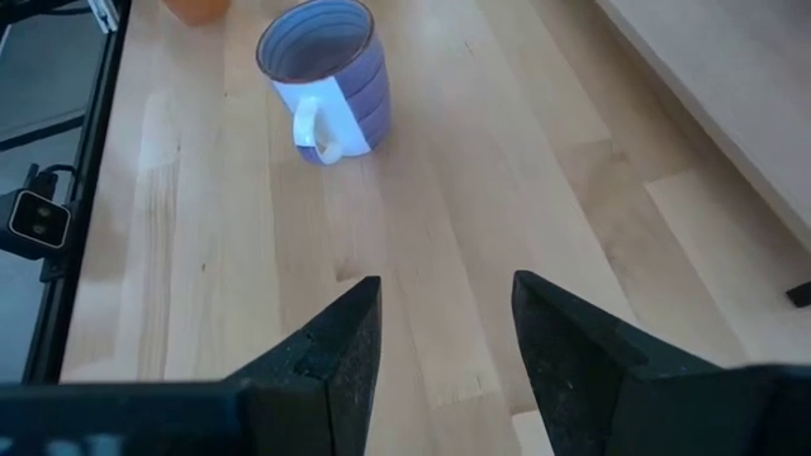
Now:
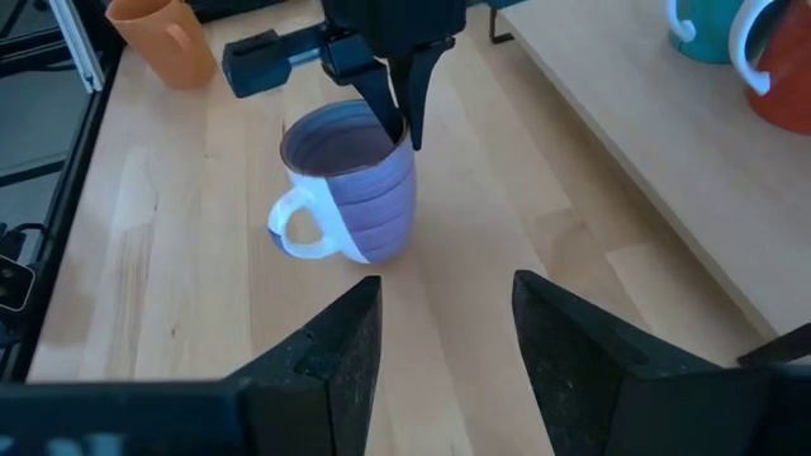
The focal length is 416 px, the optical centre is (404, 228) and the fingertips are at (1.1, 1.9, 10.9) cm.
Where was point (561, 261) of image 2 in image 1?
[597, 192]
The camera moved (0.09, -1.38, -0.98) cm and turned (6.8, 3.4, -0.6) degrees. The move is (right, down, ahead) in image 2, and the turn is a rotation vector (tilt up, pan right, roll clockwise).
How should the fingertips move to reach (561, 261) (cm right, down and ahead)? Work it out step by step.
In image 1: (597, 192)
Lens distortion: small, but the shift is too small to rely on once the turn is undone
Depth by eye ≈ 31.7 cm
Right of the camera = (x - centre x) × depth / focal length = (561 - 404) × 31.7 / 416 = 12.0 cm
Down from the camera = (y - centre y) × depth / focal length = (261 - 228) × 31.7 / 416 = 2.5 cm
Offset = (right, down, depth) - fingertips = (12.0, 2.5, 31.7) - (1.1, 1.9, 10.9) = (10.9, 0.6, 20.8) cm
Between the fingers? no
